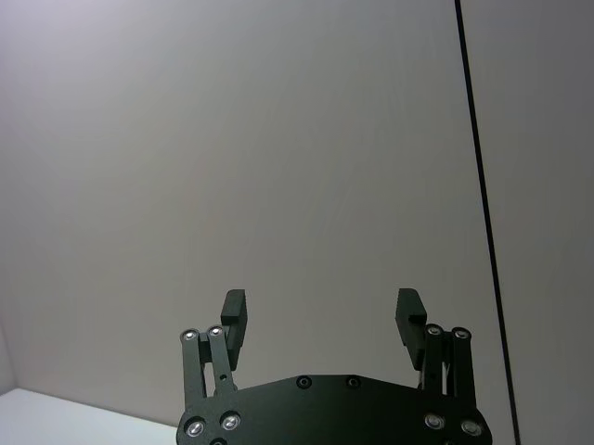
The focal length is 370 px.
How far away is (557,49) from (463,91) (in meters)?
0.067

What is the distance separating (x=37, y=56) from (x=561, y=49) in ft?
2.364

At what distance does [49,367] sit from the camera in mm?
736

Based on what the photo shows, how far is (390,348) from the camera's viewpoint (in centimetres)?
37.3

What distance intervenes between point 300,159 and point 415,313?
26.0 centimetres

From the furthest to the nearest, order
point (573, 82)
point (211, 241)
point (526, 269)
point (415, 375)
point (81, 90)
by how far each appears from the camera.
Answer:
point (81, 90), point (211, 241), point (415, 375), point (526, 269), point (573, 82)

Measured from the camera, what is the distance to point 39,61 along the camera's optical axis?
0.594m

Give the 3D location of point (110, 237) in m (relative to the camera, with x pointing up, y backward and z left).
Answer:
(-0.024, -0.568, 0.294)

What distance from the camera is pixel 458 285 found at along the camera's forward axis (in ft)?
1.086

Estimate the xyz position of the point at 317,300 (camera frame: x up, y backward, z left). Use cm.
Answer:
(-8.7, -40.5, -2.1)

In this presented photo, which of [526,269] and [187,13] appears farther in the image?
[187,13]

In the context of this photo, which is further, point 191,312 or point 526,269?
point 191,312

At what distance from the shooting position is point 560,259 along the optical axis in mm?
290

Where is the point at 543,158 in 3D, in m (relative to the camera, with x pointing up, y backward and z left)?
(0.051, -0.283, -0.191)

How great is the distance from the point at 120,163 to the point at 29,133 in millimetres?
252

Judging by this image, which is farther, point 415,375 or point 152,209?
point 152,209

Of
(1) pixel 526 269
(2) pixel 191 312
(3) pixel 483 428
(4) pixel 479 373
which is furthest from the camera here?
(2) pixel 191 312

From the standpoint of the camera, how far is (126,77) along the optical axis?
501mm

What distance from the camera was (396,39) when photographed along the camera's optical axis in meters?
0.320

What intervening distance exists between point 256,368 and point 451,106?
375 mm

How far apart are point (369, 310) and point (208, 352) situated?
0.851 feet

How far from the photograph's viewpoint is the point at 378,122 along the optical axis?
13.45 inches

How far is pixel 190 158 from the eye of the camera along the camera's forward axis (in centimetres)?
46.3
